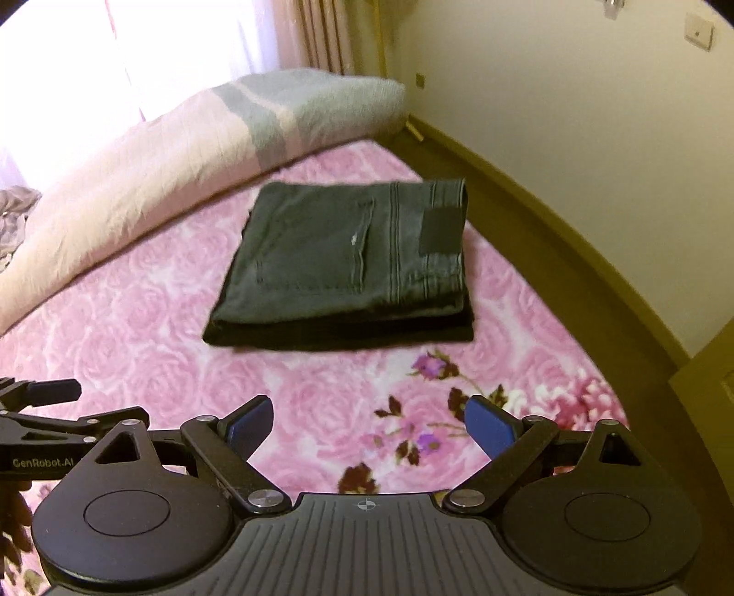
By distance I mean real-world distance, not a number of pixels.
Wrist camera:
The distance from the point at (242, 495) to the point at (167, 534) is 2 centimeters.
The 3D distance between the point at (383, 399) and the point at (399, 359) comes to 5 centimeters.
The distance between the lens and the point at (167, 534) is 4 centimeters.
